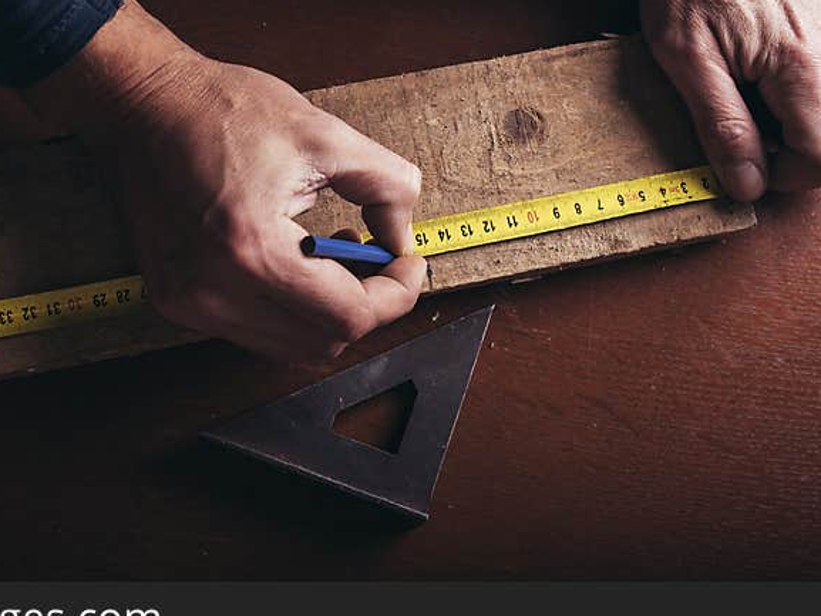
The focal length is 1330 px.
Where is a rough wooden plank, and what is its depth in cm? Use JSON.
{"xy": [535, 150], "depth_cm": 56.3}
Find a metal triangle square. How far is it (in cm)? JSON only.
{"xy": [353, 386], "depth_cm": 55.2}
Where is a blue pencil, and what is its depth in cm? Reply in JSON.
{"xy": [345, 251], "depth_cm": 50.7}
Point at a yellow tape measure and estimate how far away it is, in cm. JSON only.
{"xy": [426, 245], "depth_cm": 54.9}
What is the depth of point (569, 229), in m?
0.554
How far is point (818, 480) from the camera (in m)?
0.546
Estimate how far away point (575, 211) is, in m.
0.555
